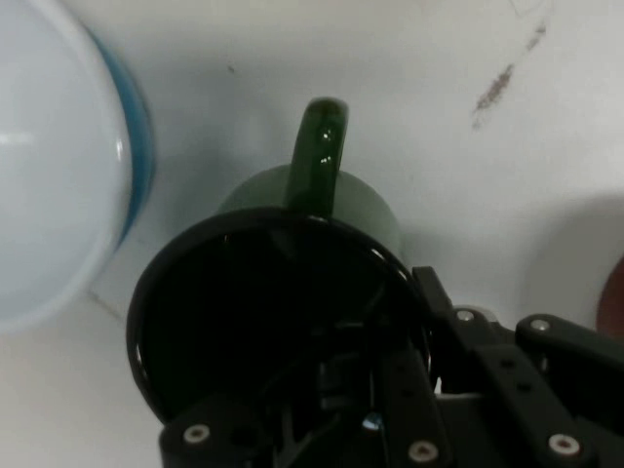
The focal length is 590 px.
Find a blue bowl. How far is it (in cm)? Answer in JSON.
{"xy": [54, 166], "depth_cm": 28.6}
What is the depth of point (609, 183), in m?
0.26
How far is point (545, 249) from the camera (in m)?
0.28
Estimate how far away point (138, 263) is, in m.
0.31
